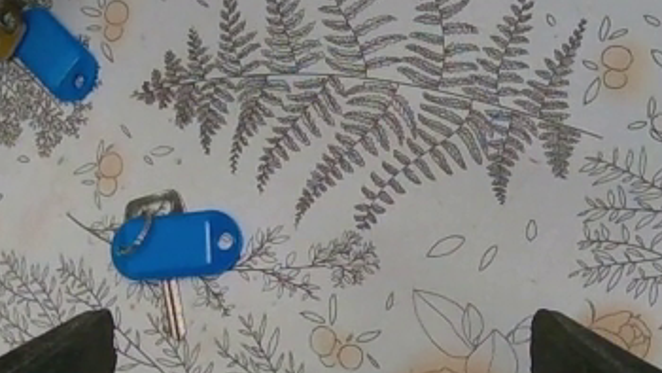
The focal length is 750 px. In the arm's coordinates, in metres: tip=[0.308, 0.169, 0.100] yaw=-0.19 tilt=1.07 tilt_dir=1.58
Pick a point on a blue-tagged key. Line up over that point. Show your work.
Blue-tagged key: pixel (50, 52)
Going straight down, the gripper lands at: (416, 338)
Gap right in the picture ≈ -0.142 m
Gap up in the picture ≈ 0.111 m
Picture right, in the arm's axes = (cos(yaw), sin(yaw)) = (cos(-0.19), sin(-0.19)) = (0.982, -0.189)
Picture up, in the arm's axes = (-sin(yaw), cos(yaw)) = (0.189, 0.982)
Move = gap right × picture right + gap up × picture up = -0.142 × (0.982, -0.189) + 0.111 × (0.189, 0.982) = (-0.118, 0.136) m
New position = tip + move = (0.308, 0.169) + (-0.118, 0.136) = (0.190, 0.305) m
Distance to move = √((-0.118)² + 0.136²) = 0.180 m
Lined up before the move (within 0.02 m)? 0.180 ≥ 0.02, so no
